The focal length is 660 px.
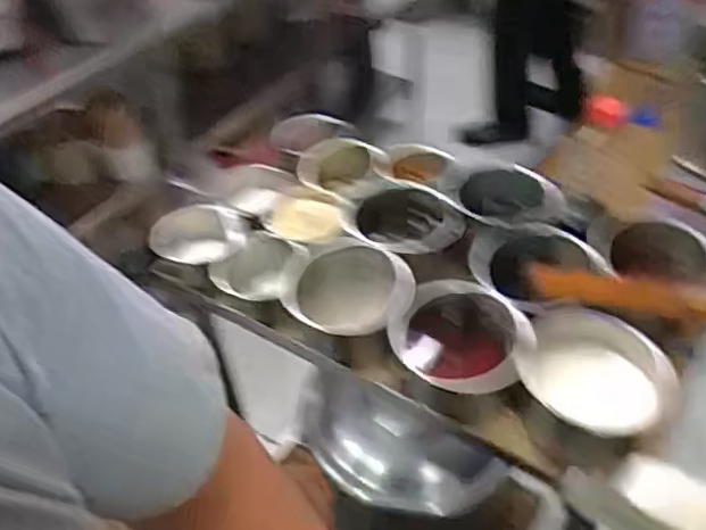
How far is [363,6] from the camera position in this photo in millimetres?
2209

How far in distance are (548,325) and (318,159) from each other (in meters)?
0.464

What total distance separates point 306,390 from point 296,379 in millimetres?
29

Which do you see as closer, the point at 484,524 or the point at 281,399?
the point at 281,399

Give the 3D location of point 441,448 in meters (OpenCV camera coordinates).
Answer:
(0.140, 0.289, 1.047)

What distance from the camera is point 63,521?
9.35 inches

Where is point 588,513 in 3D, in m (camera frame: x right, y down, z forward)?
(0.214, 0.226, 0.603)

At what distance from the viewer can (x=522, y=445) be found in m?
0.761

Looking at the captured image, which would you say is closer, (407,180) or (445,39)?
(407,180)

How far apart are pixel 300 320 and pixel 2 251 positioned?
0.606m

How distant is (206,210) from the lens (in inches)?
40.26

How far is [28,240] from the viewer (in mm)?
250

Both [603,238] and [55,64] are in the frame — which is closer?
[603,238]

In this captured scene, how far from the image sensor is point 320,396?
1.050 meters

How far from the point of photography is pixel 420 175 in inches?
42.34

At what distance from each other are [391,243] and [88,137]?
2.828 ft

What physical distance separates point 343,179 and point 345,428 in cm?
40.1

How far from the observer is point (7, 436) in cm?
22.1

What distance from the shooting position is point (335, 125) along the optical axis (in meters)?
1.197

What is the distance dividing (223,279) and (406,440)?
408 mm

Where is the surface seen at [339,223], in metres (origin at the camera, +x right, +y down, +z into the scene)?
(-0.019, -0.059, 0.944)

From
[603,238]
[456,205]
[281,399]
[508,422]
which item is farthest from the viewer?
[281,399]

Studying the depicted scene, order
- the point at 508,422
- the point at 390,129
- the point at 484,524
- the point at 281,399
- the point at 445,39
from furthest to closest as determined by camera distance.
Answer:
the point at 390,129 > the point at 445,39 > the point at 484,524 > the point at 281,399 > the point at 508,422
